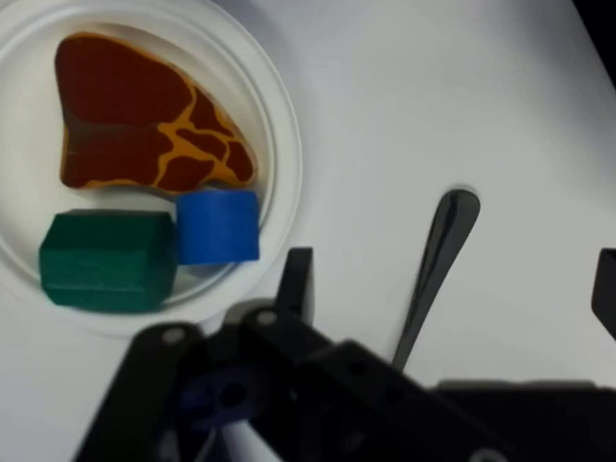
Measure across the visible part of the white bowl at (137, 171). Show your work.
Actual span ~ 14.5 cm
Opposite edges: (1, 11), (242, 295)
Apparent span = sqrt((242 - 1)**2 + (295 - 11)**2) = 372 px
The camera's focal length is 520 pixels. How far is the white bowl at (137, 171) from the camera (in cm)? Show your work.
Depth = focal length * actual span / apparent span = 520 * 14.5 / 372 = 20.3 cm
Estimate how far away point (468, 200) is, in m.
0.239
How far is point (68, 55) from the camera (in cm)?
20.4
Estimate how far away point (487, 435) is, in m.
0.074
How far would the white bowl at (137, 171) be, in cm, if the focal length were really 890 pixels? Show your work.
Depth = focal length * actual span / apparent span = 890 * 14.5 / 372 = 34.7 cm
